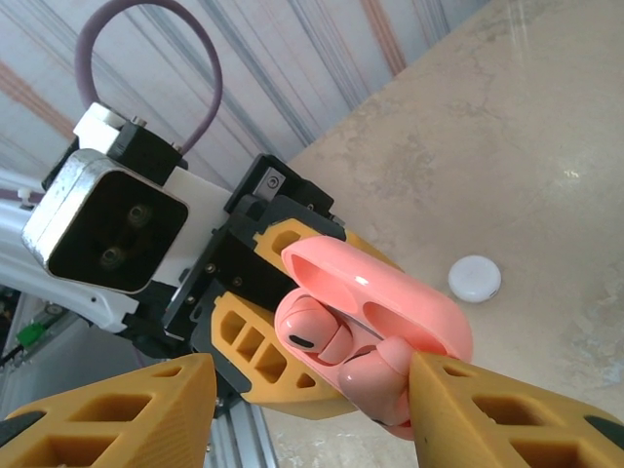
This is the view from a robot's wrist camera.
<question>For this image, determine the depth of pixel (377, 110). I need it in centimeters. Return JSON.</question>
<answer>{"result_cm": 65.7}</answer>
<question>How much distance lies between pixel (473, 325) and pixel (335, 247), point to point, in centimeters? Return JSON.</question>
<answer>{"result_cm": 31.8}</answer>
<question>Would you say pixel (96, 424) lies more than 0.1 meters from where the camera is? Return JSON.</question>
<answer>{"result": false}</answer>
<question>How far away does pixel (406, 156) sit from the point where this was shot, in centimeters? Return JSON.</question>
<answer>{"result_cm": 55.8}</answer>
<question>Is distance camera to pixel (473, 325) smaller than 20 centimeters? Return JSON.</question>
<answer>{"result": false}</answer>
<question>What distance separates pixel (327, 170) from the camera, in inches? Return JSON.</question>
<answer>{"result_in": 25.1}</answer>
